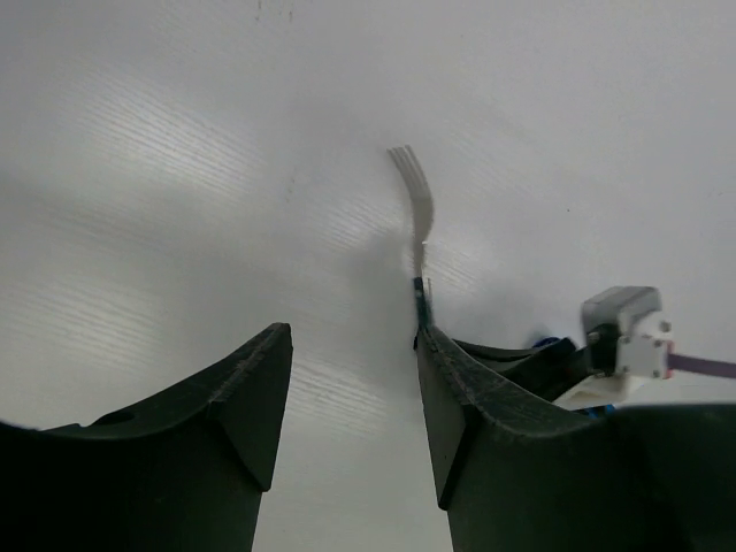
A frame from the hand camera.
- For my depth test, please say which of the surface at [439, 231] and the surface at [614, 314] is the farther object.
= surface at [439, 231]
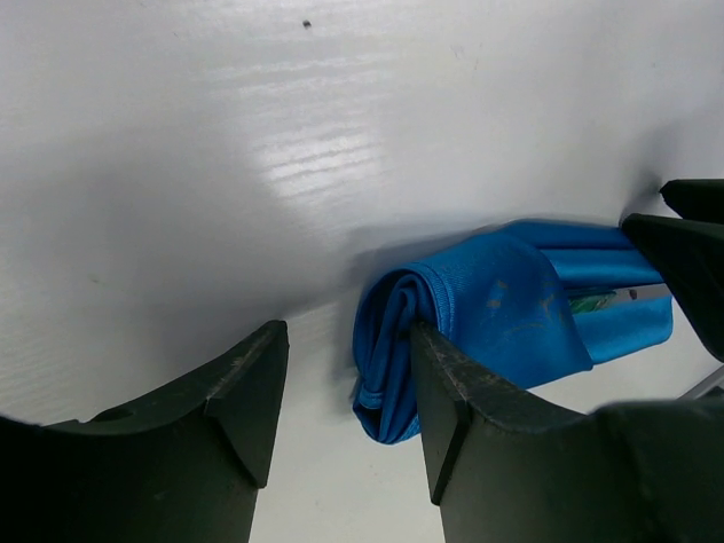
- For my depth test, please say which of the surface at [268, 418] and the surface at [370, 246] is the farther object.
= surface at [370, 246]
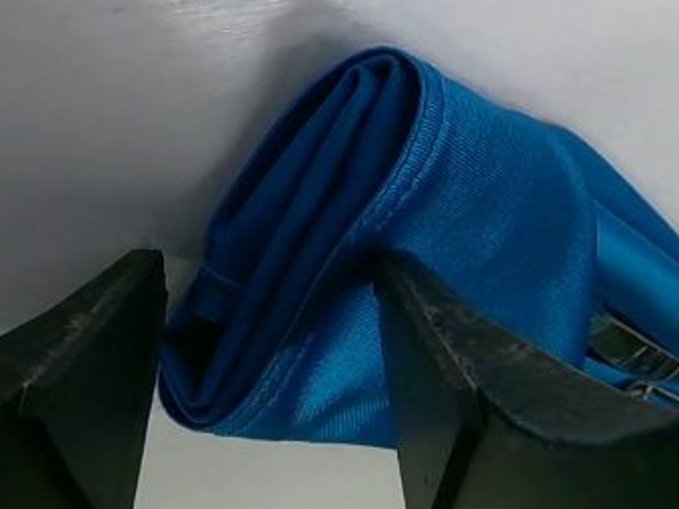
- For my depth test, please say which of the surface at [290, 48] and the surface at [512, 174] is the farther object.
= surface at [512, 174]
